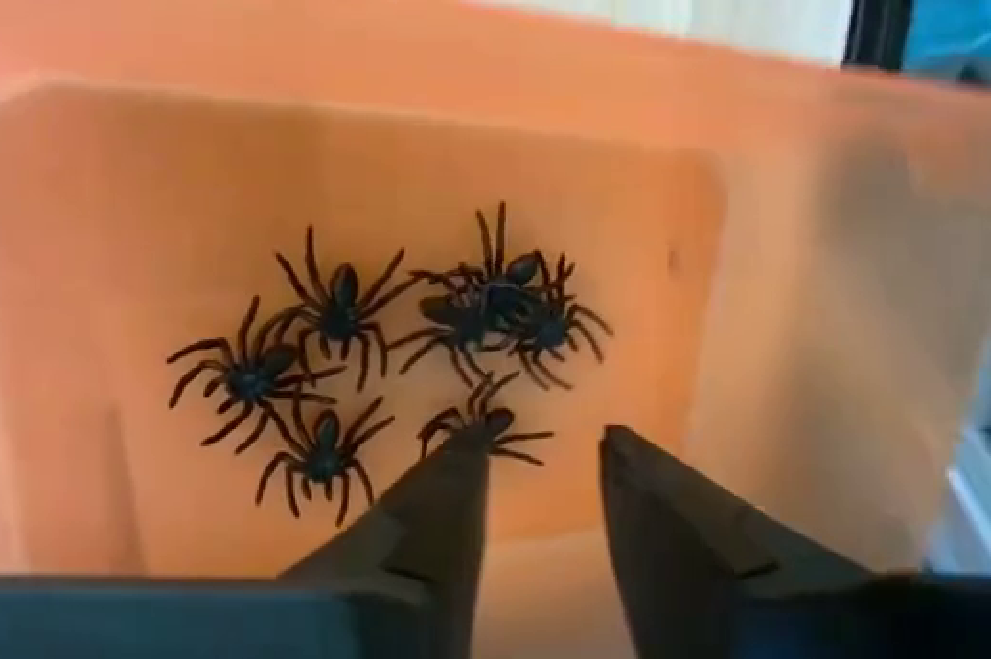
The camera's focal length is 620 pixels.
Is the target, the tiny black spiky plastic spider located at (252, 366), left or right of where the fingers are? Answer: left
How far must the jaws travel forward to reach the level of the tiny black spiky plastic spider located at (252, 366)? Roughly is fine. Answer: 1 in
